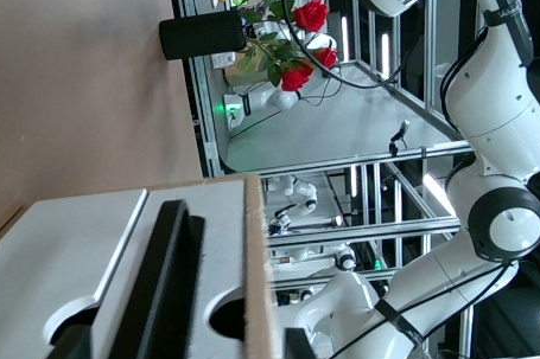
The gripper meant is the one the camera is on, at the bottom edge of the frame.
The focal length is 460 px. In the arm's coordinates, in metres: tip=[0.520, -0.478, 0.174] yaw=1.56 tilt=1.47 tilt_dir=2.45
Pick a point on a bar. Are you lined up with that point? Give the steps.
Bar: pixel (148, 345)
Spot straight below the gripper: left of the image
Offset right in the image ~ 0.017 m
Offset up in the image ~ 0.010 m
Image right, in the arm's axes = (cos(yaw), sin(yaw)) = (cos(1.56), sin(1.56)) = (0.011, 1.000)
Image up, in the arm's axes = (-sin(yaw), cos(yaw)) = (-1.000, 0.011)
Move = offset right * image right + offset up * image up = 0.017 * (0.011, 1.000) + 0.010 * (-1.000, 0.011) = (-0.010, 0.017) m
Goal = tip + move = (0.520, -0.478) + (-0.010, 0.017) = (0.510, -0.461) m
Distance to move = sqrt((-0.010)**2 + 0.017**2) = 0.01972 m
Lined up (within 0.02 m)? 0.01972 < 0.02, so yes
